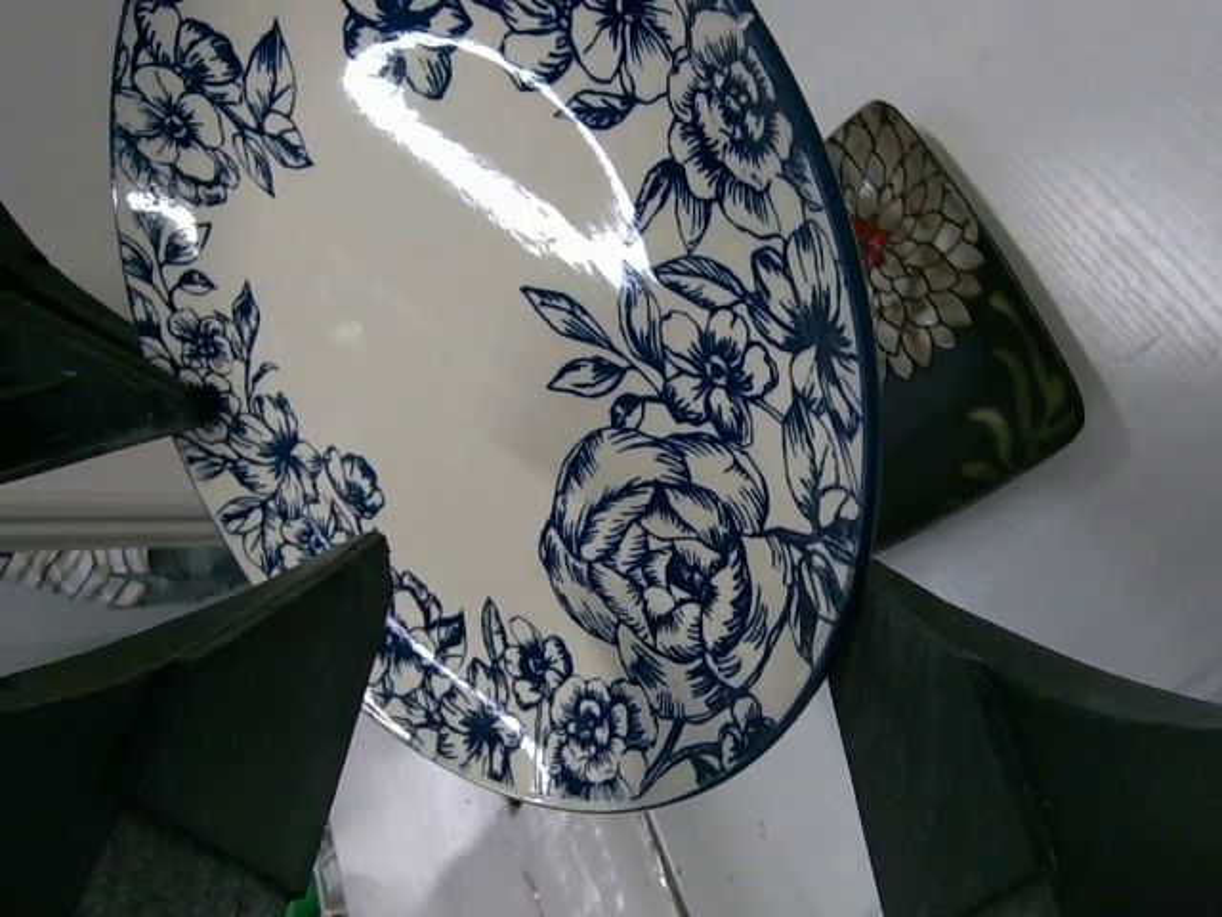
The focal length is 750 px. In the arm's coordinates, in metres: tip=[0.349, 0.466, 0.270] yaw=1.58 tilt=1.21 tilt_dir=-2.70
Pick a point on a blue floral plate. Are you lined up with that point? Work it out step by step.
Blue floral plate: pixel (499, 272)
Going straight down, the gripper lands at: (622, 550)
Error right in the image ≈ -0.012 m
Error up in the image ≈ 0.057 m
Image right, in the arm's axes = (cos(yaw), sin(yaw)) = (cos(1.58), sin(1.58)) = (-0.009, 1.000)
Image up, in the arm's axes = (-sin(yaw), cos(yaw)) = (-1.000, -0.009)
Move = error right × image right + error up × image up = -0.012 × (-0.009, 1.000) + 0.057 × (-1.000, -0.009) = (-0.057, -0.013) m
New position = tip + move = (0.349, 0.466) + (-0.057, -0.013) = (0.292, 0.453) m
Length of the move = √((-0.057)² + (-0.013)²) = 0.058 m
Lined up (within 0.02 m)? 0.058 ≥ 0.02, so no
